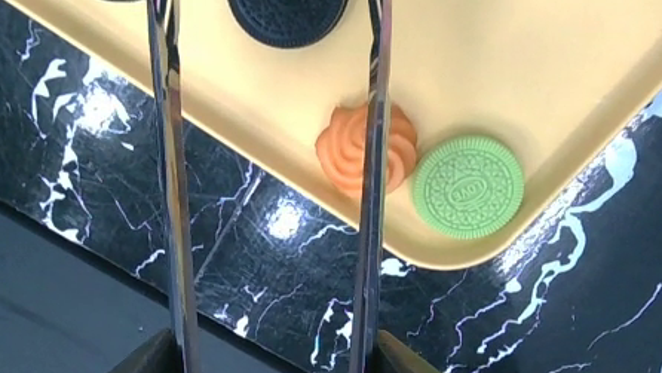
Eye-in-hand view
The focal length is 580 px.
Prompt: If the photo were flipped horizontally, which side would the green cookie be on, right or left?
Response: left

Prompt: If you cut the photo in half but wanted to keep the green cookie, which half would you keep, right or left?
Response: right

